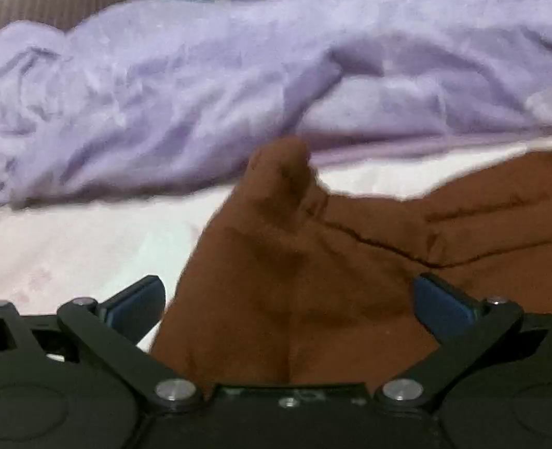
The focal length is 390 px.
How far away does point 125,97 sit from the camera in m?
0.38

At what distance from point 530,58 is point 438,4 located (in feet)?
0.55

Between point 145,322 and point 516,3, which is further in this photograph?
point 516,3

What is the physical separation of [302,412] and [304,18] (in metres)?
0.48

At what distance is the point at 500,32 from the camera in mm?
271

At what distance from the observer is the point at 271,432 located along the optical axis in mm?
53

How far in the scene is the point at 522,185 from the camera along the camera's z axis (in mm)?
174

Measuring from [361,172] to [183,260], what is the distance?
0.437 feet

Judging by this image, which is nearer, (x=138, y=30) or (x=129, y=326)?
(x=129, y=326)

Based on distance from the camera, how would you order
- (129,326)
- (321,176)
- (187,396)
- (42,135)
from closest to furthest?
1. (187,396)
2. (129,326)
3. (321,176)
4. (42,135)

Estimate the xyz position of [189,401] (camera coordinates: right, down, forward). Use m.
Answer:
(-0.015, 0.030, 0.060)

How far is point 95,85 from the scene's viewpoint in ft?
1.57

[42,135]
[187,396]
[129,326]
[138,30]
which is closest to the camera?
[187,396]

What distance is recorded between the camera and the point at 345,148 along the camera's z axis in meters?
0.28

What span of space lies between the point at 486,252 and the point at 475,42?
22.4 centimetres

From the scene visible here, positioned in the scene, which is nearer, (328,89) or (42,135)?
(328,89)

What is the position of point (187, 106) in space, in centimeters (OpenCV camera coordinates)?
(-8.2, -10.6, 33.5)

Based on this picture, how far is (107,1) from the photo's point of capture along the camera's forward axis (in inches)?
56.34

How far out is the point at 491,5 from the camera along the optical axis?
1.093ft

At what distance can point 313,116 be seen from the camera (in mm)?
294

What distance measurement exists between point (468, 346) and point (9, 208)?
497 millimetres

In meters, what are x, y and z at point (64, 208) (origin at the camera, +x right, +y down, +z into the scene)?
(-0.214, -0.011, 0.349)

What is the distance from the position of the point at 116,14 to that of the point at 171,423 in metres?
1.34
